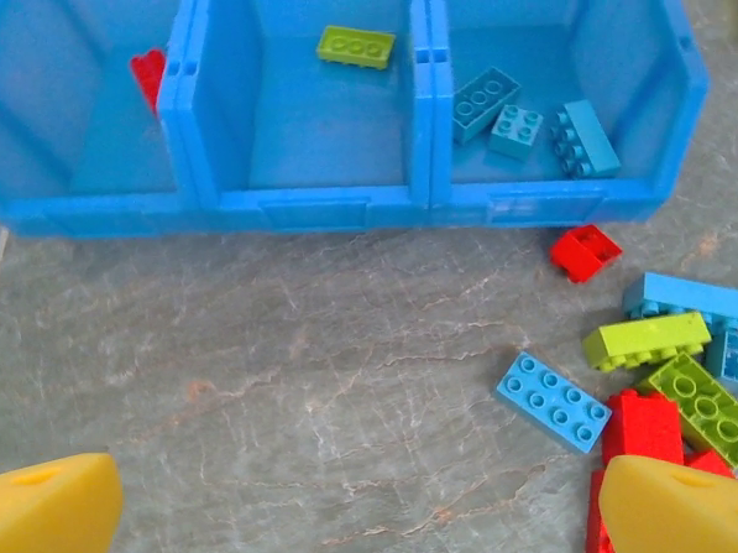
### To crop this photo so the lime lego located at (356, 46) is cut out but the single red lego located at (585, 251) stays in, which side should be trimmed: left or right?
left

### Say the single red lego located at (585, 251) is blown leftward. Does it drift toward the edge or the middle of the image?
the middle

